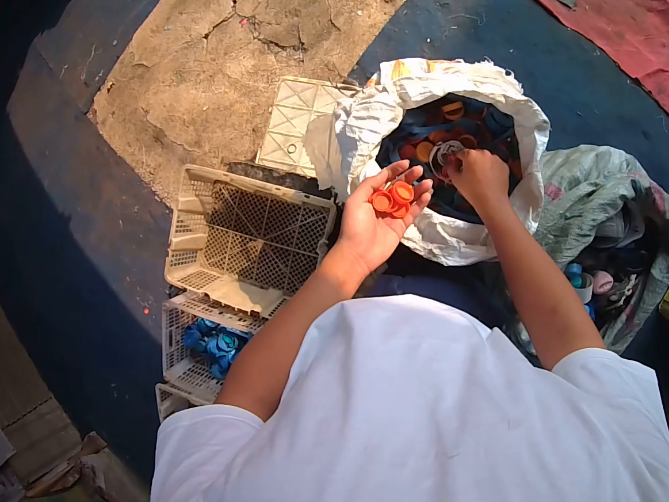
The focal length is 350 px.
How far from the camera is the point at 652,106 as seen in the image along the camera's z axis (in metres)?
1.127

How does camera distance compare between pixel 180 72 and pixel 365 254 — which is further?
pixel 180 72

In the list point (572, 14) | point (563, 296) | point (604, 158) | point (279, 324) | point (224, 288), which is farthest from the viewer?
point (572, 14)

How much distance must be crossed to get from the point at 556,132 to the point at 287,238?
1.183 meters

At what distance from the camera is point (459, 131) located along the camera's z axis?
0.611 metres

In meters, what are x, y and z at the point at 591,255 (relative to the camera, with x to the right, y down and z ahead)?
(0.603, 0.025, 0.678)

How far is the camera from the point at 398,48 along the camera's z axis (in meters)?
1.350

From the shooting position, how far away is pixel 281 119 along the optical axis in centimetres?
114.6

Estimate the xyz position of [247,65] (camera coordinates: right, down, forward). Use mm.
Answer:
(-441, -864, 1483)

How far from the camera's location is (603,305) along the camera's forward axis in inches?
28.30

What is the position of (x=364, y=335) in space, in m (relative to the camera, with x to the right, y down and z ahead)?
(0.028, 0.084, 0.343)

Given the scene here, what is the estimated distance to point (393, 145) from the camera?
0.612 meters

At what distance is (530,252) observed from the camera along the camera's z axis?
41.9cm

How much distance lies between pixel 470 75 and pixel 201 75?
4.873 ft

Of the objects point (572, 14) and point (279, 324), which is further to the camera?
point (572, 14)

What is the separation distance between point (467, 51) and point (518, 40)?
263 millimetres

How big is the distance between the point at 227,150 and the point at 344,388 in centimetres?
147.1

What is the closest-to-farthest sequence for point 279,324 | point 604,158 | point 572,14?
point 279,324 < point 604,158 < point 572,14

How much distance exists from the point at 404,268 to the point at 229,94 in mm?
1309

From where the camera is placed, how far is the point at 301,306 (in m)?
0.449

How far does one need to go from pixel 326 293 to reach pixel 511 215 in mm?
290

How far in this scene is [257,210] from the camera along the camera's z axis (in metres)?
1.072

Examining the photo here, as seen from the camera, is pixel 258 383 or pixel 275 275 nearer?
pixel 258 383
